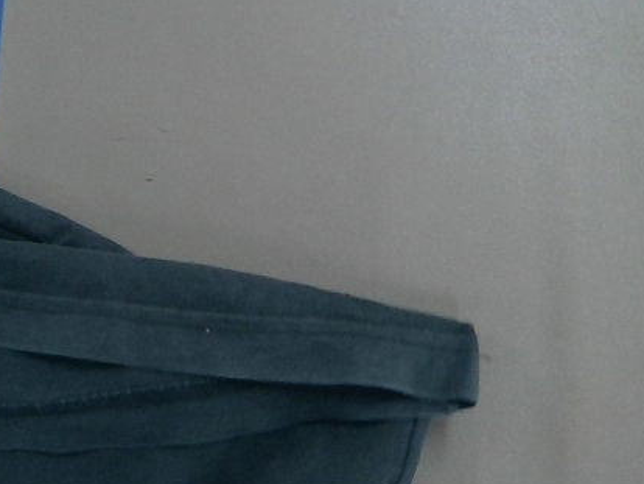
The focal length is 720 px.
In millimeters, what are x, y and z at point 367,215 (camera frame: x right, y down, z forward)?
(18, -10, 282)

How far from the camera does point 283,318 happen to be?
0.268 m

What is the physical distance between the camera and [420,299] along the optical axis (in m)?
0.278

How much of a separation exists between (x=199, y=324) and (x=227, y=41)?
11.7 cm

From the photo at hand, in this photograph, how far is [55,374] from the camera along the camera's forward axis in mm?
268

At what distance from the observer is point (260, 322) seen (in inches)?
10.54

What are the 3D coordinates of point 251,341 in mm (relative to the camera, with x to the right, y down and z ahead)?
(-26, 37, 267)

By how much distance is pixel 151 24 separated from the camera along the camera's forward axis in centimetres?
29.6

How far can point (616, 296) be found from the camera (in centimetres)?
27.4

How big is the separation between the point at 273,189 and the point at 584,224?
0.120m

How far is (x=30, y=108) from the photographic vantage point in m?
0.294

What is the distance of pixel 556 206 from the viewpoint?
27.9 centimetres

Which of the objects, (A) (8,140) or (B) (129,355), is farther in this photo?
(A) (8,140)

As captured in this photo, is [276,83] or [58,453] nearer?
[58,453]

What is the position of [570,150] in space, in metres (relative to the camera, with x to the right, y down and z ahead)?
(0.095, -0.036, 0.282)

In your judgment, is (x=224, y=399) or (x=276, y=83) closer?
(x=224, y=399)

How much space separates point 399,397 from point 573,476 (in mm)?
68

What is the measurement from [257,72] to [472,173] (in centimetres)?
9.5

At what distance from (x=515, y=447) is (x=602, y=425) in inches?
1.27

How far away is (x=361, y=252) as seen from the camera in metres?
0.281

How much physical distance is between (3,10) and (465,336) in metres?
0.236
